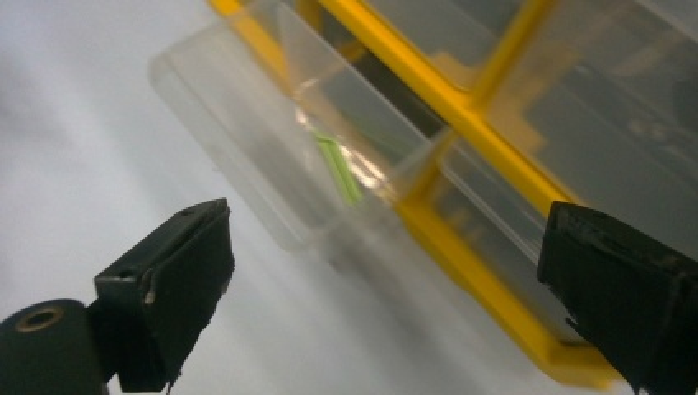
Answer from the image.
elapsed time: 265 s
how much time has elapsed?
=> 265 s
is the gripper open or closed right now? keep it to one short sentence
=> the gripper is open.
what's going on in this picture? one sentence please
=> a wrist camera view shows two black gripper fingers near a yellow-framed organizer with clear plastic drawers, one of them pulled out with a green item inside, on a pale surface.
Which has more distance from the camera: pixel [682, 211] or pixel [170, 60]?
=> pixel [170, 60]
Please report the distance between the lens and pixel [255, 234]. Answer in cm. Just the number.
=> 24.3
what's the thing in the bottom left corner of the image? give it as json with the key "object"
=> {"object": "black gripper finger"}
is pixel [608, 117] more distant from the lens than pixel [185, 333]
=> Yep.
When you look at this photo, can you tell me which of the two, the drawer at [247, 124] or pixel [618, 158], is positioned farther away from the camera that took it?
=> drawer at [247, 124]
